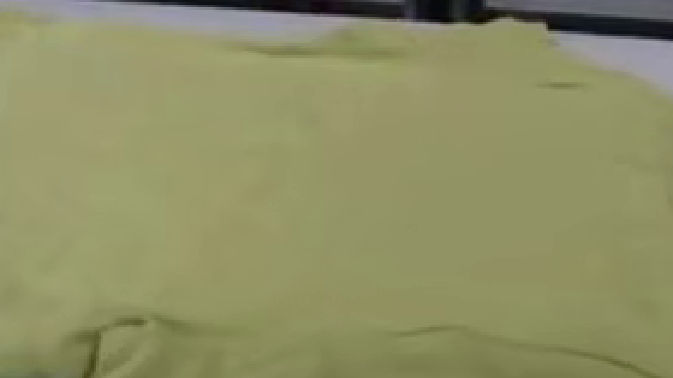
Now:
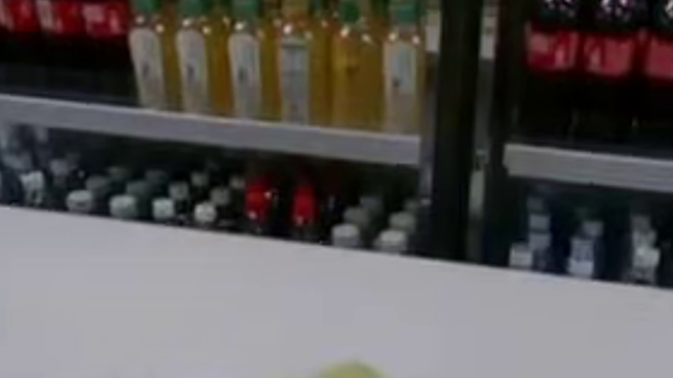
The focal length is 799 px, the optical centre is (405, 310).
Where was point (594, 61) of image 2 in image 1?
out of view
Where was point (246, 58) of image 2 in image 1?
out of view
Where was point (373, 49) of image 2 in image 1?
out of view
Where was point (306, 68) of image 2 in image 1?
out of view
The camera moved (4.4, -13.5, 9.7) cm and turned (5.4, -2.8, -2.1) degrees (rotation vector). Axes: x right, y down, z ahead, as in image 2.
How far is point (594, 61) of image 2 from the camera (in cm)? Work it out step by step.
Same point in image 1: out of view, so can't triangulate
Depth ≈ 96.7 cm
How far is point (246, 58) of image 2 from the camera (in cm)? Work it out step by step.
Same point in image 1: out of view, so can't triangulate
Depth ≈ 106.7 cm
